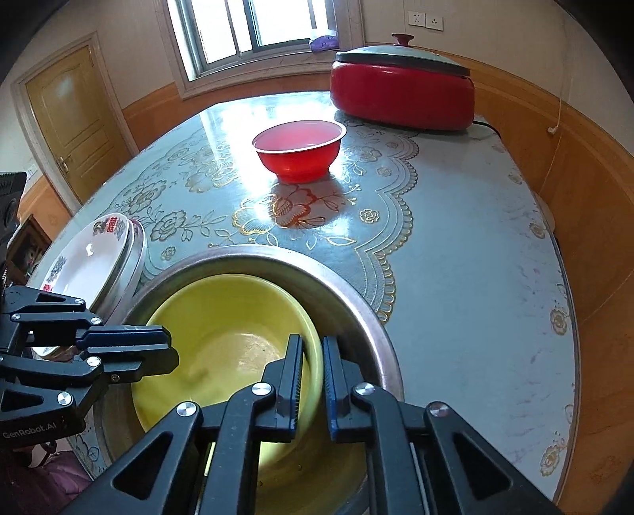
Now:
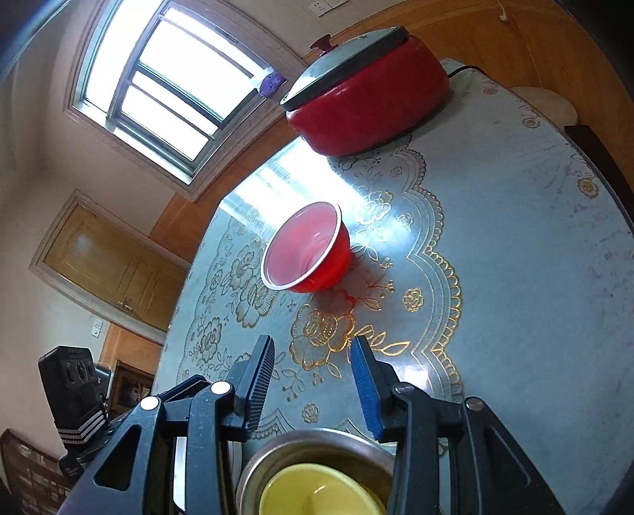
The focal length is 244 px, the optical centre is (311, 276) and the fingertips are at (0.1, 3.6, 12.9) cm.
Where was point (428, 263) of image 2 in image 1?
[391, 200]
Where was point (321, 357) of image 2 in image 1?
[263, 227]
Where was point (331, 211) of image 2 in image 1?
[335, 130]
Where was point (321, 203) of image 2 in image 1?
[330, 123]
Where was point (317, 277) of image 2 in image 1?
[296, 163]
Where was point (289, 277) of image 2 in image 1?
[275, 148]
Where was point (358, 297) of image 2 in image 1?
[320, 197]
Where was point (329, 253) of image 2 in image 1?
[320, 148]
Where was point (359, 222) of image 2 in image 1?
[344, 157]
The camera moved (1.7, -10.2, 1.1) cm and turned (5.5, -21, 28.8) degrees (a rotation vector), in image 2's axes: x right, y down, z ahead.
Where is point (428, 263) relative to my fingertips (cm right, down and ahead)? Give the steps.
In image 1: (391, 200)
Lens distortion: too large to triangulate
Estimated depth: about 20.6 cm
Right of the camera: about 10.7 cm
Down from the camera: about -1.2 cm
From the fingertips = (right, down, depth) - fingertips = (10.7, -1.2, 20.6) - (0.1, 3.6, 12.9) = (10.6, -4.8, 7.7) cm
Between the fingers? no
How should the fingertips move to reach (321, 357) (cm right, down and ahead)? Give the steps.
In image 1: (263, 227)
Lens distortion: small
Without the rotation = (263, 227) rotated by (-5.5, 21, -28.8) degrees = (338, 257)
Shift in y = 257 - 357 = -100 px
Pixels from centre = 257 - 276 = -19 px
Depth = (focal length * move down - pixels from centre * move ahead) / shift = (244 * (-10.2) - (-19) * 1.1) / (-100) = (-2488.8 - (-20.9)) / (-100) = -2467.9 / (-100) = 24.7 cm
Right of the camera: about 1.0 cm
Down from the camera: about 8.6 cm
From the fingertips = (right, down, depth) - fingertips = (1.0, 8.6, 24.7) - (0.1, 3.6, 12.9) = (0.9, 5.0, 11.8) cm
Between the fingers? no
